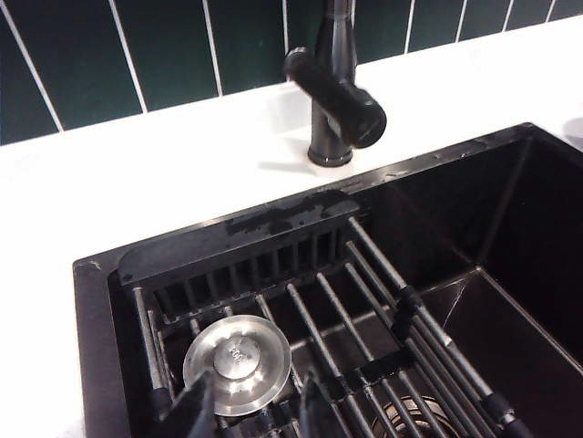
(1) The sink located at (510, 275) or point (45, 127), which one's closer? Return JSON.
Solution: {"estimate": "point (45, 127)"}
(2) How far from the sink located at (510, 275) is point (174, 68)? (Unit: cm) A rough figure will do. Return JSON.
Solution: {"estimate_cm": 47}
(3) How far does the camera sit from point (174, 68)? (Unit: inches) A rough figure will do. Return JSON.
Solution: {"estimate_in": 16}
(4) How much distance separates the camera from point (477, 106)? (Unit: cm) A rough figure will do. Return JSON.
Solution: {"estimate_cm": 53}
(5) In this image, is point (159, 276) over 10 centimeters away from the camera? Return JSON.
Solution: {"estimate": true}
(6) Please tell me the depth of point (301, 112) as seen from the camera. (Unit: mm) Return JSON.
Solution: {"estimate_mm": 478}
